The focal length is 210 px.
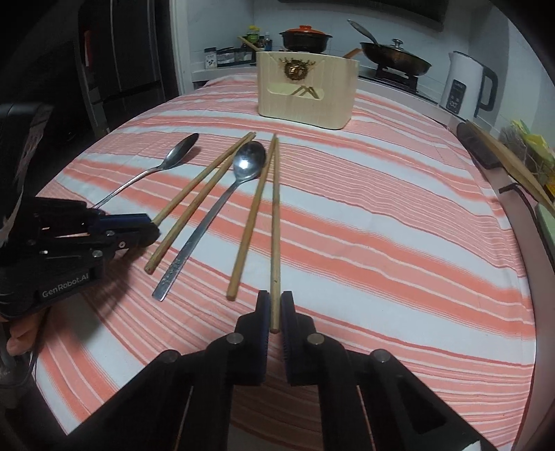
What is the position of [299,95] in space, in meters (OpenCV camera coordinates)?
(0.039, -0.221, 0.273)

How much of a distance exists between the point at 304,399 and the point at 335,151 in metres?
0.26

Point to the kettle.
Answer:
[465, 88]

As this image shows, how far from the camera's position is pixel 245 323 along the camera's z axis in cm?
8.9

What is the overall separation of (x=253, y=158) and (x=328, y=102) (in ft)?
0.57

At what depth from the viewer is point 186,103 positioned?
0.43 metres

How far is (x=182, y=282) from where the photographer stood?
13.1 cm

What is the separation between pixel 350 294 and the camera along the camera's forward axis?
0.13m

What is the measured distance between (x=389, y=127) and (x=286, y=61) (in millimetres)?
226

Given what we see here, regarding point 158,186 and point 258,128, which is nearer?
point 158,186

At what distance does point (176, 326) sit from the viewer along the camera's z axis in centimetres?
11.1

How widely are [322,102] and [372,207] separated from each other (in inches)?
7.76

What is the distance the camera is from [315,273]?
0.14 m

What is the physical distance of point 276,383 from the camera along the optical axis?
0.09 meters

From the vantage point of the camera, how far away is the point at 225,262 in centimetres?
14.2

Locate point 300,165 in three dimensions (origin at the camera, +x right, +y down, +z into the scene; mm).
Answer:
(29, -80, 220)

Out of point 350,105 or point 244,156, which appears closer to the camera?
point 244,156

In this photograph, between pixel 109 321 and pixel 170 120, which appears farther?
pixel 170 120
